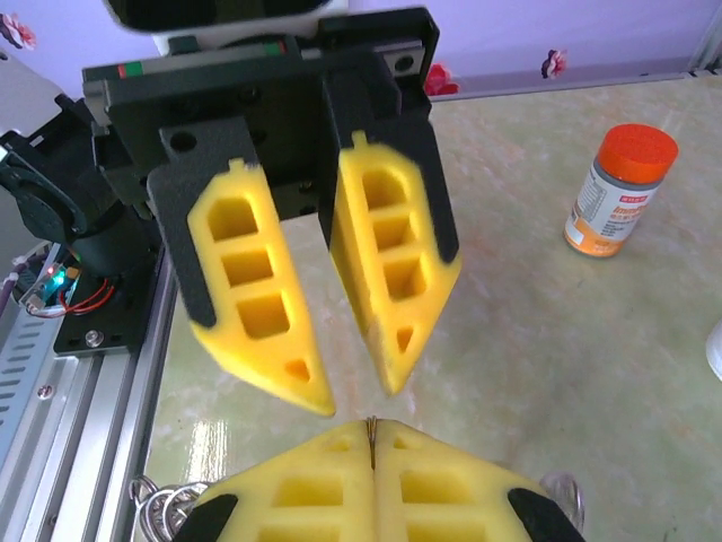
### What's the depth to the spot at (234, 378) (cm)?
34.3 centimetres.

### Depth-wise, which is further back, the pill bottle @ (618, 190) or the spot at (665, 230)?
My answer is the spot at (665, 230).

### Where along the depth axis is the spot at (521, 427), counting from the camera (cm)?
Estimated at 31.0 centimetres.

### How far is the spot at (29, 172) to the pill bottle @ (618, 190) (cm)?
My estimate is 42.4 centimetres.

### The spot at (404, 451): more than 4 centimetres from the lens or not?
Yep.

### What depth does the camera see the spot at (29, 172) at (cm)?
29.1 centimetres or so.

